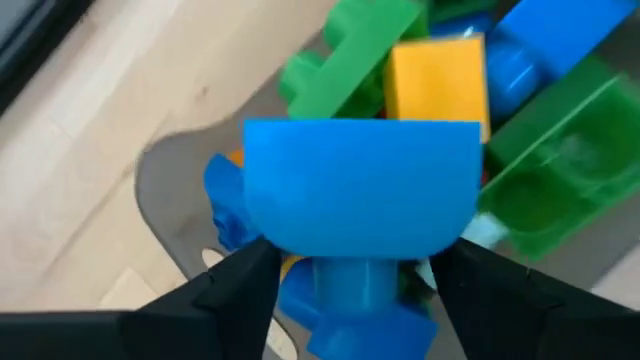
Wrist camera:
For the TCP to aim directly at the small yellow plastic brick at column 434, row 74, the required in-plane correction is three centimetres to the right and five centimetres up.
